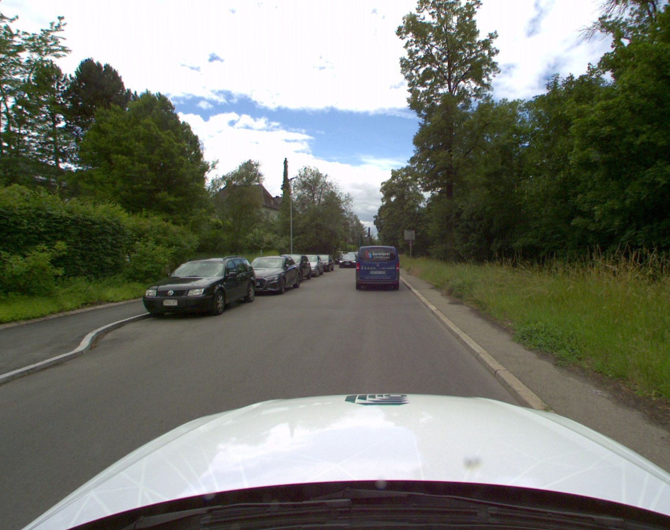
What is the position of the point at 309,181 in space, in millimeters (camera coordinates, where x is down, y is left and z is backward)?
(-11625, 3277, -53230)

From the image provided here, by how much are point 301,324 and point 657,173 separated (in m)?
10.2

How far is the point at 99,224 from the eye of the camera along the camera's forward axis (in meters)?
11.8

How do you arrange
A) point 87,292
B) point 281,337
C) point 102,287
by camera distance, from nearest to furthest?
point 281,337 → point 87,292 → point 102,287

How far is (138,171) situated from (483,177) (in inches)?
952

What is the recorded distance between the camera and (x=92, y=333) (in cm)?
768

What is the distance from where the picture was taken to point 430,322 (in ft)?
26.8

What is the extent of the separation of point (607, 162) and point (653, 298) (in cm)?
844

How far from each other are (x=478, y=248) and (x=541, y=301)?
30.0m

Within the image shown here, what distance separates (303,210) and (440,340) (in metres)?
50.1

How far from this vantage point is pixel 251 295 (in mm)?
12443

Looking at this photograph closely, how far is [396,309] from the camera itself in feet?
33.7

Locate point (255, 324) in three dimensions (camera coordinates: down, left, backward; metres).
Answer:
(1.26, 1.65, -8.36)

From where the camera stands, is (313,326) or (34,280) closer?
(313,326)

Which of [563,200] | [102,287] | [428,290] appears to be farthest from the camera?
[563,200]

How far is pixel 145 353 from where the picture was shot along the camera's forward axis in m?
6.29

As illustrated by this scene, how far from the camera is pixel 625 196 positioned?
37.5 ft

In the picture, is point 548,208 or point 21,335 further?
point 548,208

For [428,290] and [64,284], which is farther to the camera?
[428,290]

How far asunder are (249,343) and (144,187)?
20.1m

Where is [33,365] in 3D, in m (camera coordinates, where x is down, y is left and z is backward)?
(1.32, 3.99, -5.56)

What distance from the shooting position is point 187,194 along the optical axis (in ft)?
84.3

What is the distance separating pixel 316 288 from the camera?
55.6 feet
